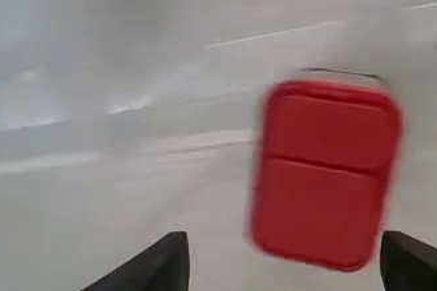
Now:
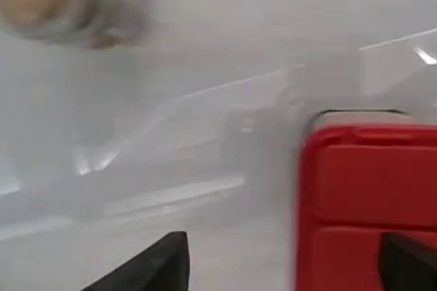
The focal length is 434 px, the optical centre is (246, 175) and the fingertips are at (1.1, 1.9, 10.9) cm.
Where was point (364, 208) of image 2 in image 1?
[309, 148]
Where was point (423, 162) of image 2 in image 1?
[359, 115]
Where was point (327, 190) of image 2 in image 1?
[281, 131]
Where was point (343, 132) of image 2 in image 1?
[298, 85]
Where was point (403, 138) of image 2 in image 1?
[342, 96]
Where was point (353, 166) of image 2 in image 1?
[304, 113]
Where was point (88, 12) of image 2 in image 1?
out of view
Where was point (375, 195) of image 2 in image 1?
[318, 139]
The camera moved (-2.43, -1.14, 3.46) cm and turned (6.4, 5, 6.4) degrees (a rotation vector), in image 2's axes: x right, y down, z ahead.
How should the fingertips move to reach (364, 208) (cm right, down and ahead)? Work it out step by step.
Match in image 1: (309, 148)
Lens distortion: small
Without the rotation = (309, 148) rotated by (-6.4, -5, -6.4) degrees = (270, 192)
Disparity in x = 270 - 364 = -94 px
Pixels from centre = 270 - 246 = 24 px
Depth = (focal length * move right - pixels from centre * move ahead) / disparity = (434 * (-2.43) - 24 * 3.46) / (-94) = (-1054.62 - 83.04) / (-94) = -1137.66 / (-94) = 12.1 cm
Right of the camera = (x - centre x) * depth / focal length = (364 - 246) * 12.1 / 434 = 3.3 cm
Down from the camera = (y - centre y) * depth / focal length = (208 - 175) * 12.1 / 434 = 0.9 cm
Offset = (right, down, depth) - fingertips = (3.3, 0.9, 12.1) - (1.1, 1.9, 10.9) = (2.2, -1.0, 1.2) cm
Is that point where the fingertips would close? maybe
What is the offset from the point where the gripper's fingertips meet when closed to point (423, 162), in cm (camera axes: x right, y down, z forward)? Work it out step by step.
Match in image 1: (359, 115)
Lens distortion: small
Without the rotation = (359, 115) rotated by (-6.4, -5, -6.4) degrees = (314, 155)
Disparity in x = 314 - 423 = -109 px
Pixels from centre = 314 - 246 = 68 px
Depth = (focal length * move right - pixels from centre * move ahead) / disparity = (434 * (-2.43) - 68 * 3.46) / (-109) = (-1054.62 - 235.28) / (-109) = -1289.9 / (-109) = 11.8 cm
Right of the camera = (x - centre x) * depth / focal length = (423 - 246) * 11.8 / 434 = 4.8 cm
Down from the camera = (y - centre y) * depth / focal length = (162 - 175) * 11.8 / 434 = -0.4 cm
Offset = (right, down, depth) - fingertips = (4.8, -0.4, 11.8) - (1.1, 1.9, 10.9) = (3.7, -2.3, 0.9) cm
Is that point where the fingertips would close? no
